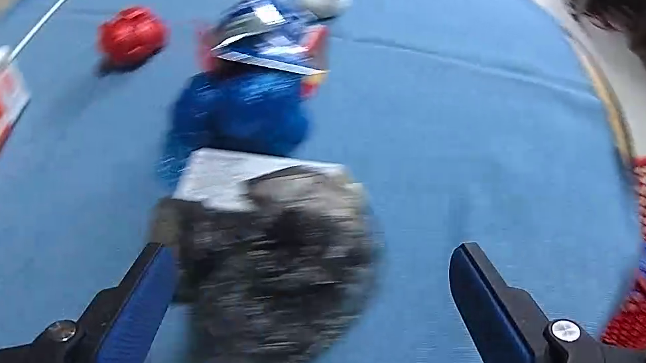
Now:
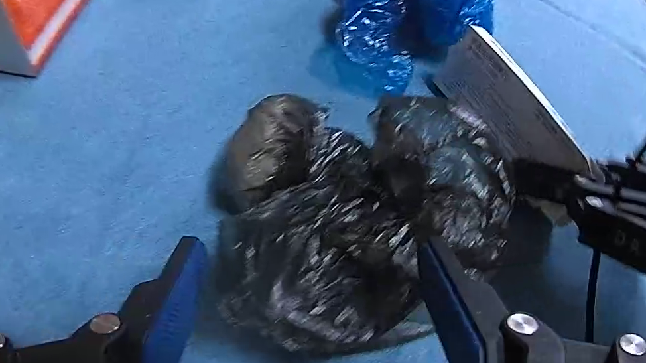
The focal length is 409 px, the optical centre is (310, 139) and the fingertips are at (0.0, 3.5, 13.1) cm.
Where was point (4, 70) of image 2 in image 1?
out of view
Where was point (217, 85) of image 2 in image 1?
[116, 187]
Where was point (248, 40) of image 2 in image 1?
[134, 149]
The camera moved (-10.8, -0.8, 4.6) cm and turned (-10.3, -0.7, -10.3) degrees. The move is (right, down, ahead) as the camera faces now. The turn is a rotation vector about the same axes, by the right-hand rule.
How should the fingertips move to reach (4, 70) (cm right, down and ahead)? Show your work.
In image 1: out of view, so can't triangulate
Depth ≈ 22.0 cm
Right of the camera ≈ -21.0 cm
Down from the camera ≈ -4.8 cm
From the fingertips = (right, down, depth) − fingertips = (-21.0, -4.8, 22.0) − (0.0, 3.5, 13.1) = (-21.0, -8.3, 8.9) cm
Would closing now pinch that exact spot? no
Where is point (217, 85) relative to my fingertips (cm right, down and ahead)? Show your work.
In image 1: (116, 187)
Lens distortion: too large to triangulate
Depth ≈ 23.6 cm
Right of the camera ≈ -5.5 cm
Down from the camera ≈ -3.2 cm
From the fingertips = (right, down, depth) − fingertips = (-5.5, -3.2, 23.6) − (0.0, 3.5, 13.1) = (-5.5, -6.7, 10.5) cm
Would closing now pinch that exact spot? no
